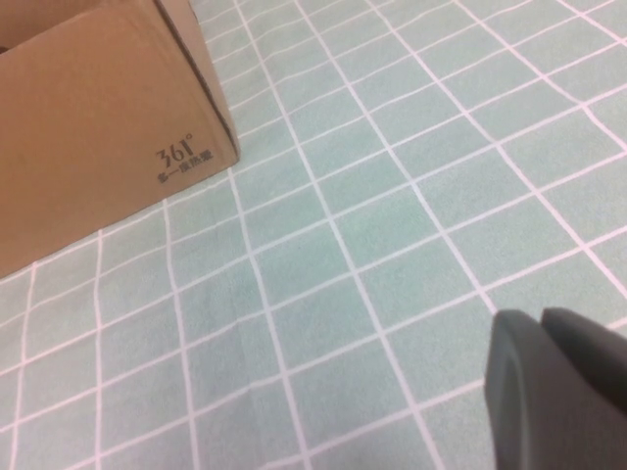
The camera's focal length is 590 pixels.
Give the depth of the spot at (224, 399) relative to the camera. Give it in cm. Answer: 24.9
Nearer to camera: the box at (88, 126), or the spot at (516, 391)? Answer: spot at (516, 391)
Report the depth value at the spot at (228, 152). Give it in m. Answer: 0.362
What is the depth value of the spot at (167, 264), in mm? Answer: 330
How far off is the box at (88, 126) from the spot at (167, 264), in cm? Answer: 8.7
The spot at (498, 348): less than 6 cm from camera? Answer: No
